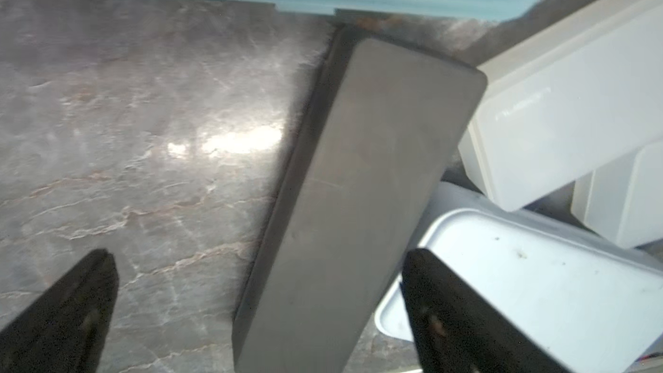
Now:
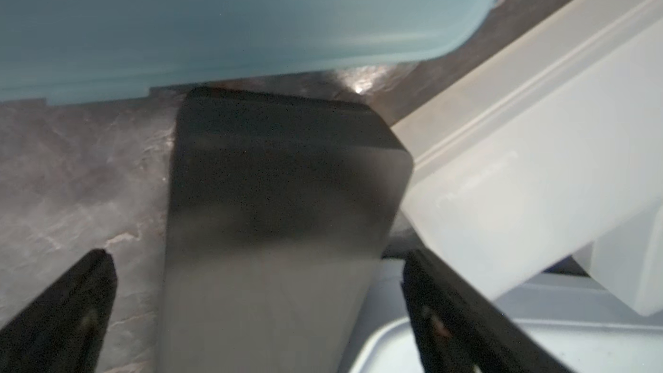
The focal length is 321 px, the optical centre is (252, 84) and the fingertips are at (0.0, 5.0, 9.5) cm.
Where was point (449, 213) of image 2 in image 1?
[503, 126]
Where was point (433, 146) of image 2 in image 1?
[500, 75]
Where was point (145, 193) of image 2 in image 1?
[291, 96]
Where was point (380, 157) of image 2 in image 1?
[469, 74]
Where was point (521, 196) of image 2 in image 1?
[549, 124]
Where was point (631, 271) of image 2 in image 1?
[615, 207]
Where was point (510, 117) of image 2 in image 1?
[549, 63]
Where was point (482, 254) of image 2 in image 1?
[518, 165]
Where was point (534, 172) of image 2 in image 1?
[559, 107]
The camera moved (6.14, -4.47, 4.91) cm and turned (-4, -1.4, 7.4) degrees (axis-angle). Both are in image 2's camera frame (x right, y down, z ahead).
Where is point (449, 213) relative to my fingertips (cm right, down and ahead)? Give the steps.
Match in image 1: (503, 126)
Lens distortion: small
Corrected for the turn = (503, 126) rotated by (4, 1.4, -7.4) degrees = (517, 70)
Parallax in y = 70 − 213 = -143 px
Pixels from centre = 70 − 84 = -14 px
Depth = (focal length × move down − pixels from centre × move ahead) / parallax = (321 × (-4.47) − (-14) × 4.91) / (-143) = (-1434.87 − (-68.74)) / (-143) = -1366.13 / (-143) = 9.6 cm
Right of the camera ≈ 5.9 cm
Down from the camera ≈ 3.6 cm
Offset = (right, down, depth) − fingertips = (5.9, 3.6, 9.6) − (0.0, 5.0, 9.5) = (5.9, -1.4, 0.1) cm
Between the fingers? no
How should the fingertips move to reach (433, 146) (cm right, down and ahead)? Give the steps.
Match in image 1: (500, 75)
Lens distortion: small
Corrected for the turn = (500, 75) rotated by (4, 1.4, -7.4) degrees = (510, 19)
Parallax in y = 19 − 146 = -127 px
Pixels from centre = 19 − 84 = -65 px
Depth = (focal length × move down − pixels from centre × move ahead) / parallax = (321 × (-4.47) − (-65) × 4.91) / (-127) = (-1434.87 − (-319.15)) / (-127) = -1115.72 / (-127) = 8.8 cm
Right of the camera = (x − centre x) × depth / focal length = (433 − 252) × 8.8 / 321 = 5.0 cm
Down from the camera = (y − centre y) × depth / focal length = (146 − 84) × 8.8 / 321 = 1.7 cm
Offset = (right, down, depth) − fingertips = (5.0, 1.7, 8.8) − (0.0, 5.0, 9.5) = (5.0, -3.3, -0.7) cm
Between the fingers? no
